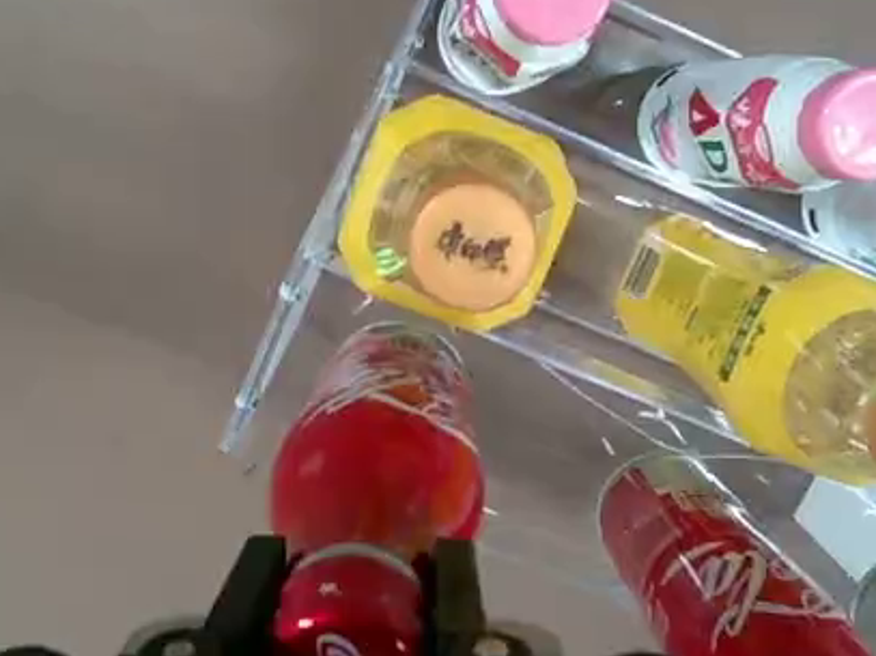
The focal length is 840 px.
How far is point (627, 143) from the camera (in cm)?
48.0
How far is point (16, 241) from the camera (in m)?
0.501
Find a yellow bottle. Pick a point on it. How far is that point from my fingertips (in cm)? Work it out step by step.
Where the fingertips would meet: pixel (362, 581), depth ≈ 15.6 cm
Yellow bottle: pixel (461, 196), depth ≈ 18.5 cm
Forward = object depth - fingertip depth = 18.5 - 15.6 = 2.9 cm
Right of the fingertips ≈ 2.1 cm
Down from the fingertips ≈ -7.6 cm
Total distance = sqrt(forward^2 + right^2 + down^2) = sqrt(2.9^2 + 2.1^2 + (-7.6)^2) = 8.4 cm
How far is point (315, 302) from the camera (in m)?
0.504
